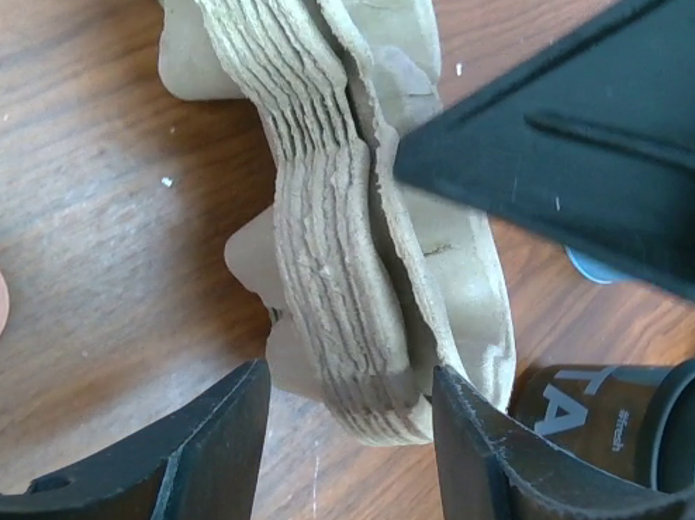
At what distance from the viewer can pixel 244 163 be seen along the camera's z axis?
228 millimetres

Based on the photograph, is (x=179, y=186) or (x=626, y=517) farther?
(x=179, y=186)

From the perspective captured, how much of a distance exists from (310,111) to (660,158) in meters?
0.09

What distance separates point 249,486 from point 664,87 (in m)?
0.12

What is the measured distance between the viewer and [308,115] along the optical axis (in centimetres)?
15.1

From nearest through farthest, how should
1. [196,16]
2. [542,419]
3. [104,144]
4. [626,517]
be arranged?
1. [626,517]
2. [196,16]
3. [104,144]
4. [542,419]

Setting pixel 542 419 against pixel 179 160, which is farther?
pixel 542 419

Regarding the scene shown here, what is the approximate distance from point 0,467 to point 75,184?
0.10 m

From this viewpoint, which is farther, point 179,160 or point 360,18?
point 179,160

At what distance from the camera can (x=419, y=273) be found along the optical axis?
0.14 metres

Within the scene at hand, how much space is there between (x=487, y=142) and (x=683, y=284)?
0.05m

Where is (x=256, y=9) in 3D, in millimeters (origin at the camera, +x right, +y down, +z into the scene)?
(-22, -62, 140)

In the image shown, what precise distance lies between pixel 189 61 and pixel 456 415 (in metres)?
0.14

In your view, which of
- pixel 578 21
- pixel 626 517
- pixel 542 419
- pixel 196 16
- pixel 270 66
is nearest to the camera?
pixel 626 517

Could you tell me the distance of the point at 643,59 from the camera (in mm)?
102

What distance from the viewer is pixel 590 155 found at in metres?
0.11

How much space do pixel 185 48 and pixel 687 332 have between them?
0.42 metres

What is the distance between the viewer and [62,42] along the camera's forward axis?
0.20 m

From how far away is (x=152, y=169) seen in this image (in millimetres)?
209

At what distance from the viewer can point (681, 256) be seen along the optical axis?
3.94 inches

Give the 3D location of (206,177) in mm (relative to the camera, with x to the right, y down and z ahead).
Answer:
(-55, -32, 220)

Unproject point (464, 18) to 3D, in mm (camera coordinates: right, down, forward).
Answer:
(64, -130, 298)

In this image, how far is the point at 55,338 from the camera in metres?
0.19
